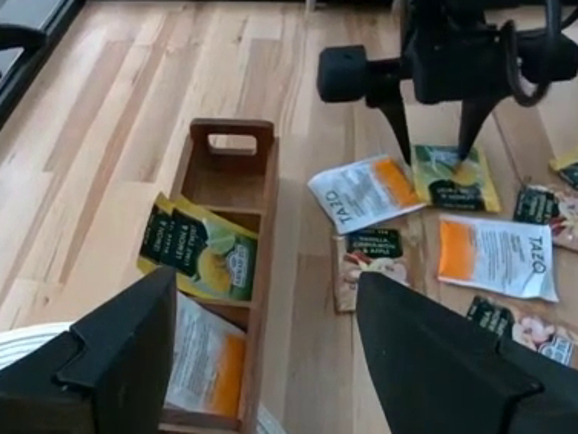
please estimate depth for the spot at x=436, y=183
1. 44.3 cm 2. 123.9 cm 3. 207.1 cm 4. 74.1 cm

1

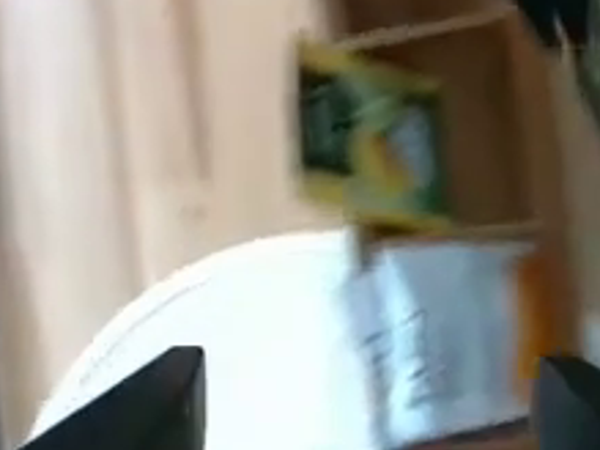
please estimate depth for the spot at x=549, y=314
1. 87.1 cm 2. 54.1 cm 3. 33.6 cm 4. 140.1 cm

3

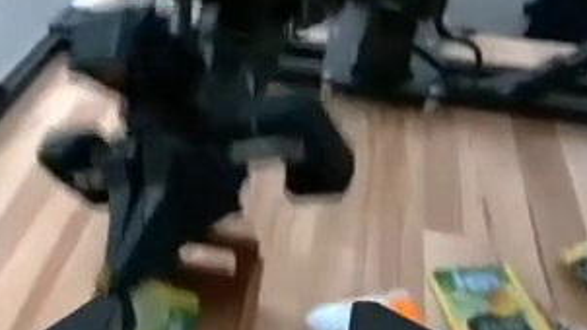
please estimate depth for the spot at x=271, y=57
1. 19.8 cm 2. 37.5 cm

2

